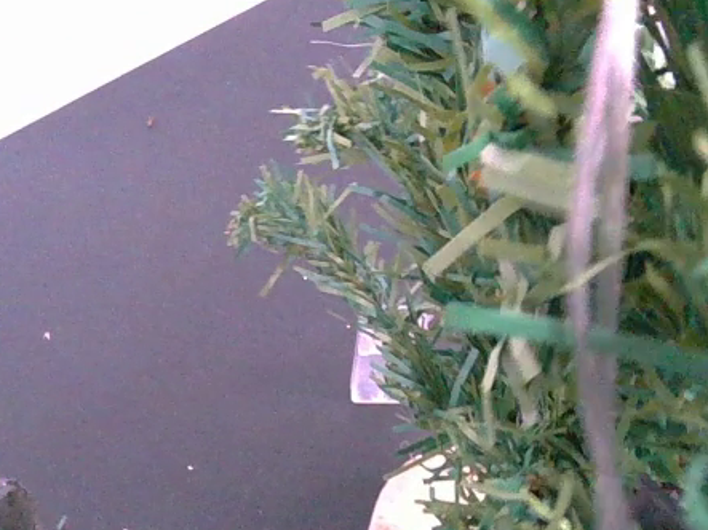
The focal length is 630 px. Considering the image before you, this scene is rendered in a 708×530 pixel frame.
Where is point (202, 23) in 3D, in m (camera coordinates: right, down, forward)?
(-0.144, -0.229, 0.599)

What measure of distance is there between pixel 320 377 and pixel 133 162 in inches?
9.22

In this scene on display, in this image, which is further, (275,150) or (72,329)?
(275,150)

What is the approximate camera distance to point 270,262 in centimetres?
41.8

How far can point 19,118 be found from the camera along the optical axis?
49.7 centimetres

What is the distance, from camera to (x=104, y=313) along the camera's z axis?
38.5 cm

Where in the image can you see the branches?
(536, 313)

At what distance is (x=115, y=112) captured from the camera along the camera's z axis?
0.511 meters

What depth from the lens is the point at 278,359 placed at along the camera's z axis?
0.370 m

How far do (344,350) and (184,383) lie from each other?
0.096 meters

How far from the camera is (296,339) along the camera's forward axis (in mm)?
380

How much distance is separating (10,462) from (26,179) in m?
0.225

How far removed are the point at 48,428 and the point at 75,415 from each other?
0.015 m

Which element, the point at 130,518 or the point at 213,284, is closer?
the point at 130,518

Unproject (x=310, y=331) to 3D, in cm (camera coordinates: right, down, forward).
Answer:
(-2.7, 4.1, 38.5)

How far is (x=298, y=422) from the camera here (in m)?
0.345

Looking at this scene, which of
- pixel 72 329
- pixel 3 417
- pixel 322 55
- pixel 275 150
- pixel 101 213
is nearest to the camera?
pixel 3 417

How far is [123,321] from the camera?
1.253 ft
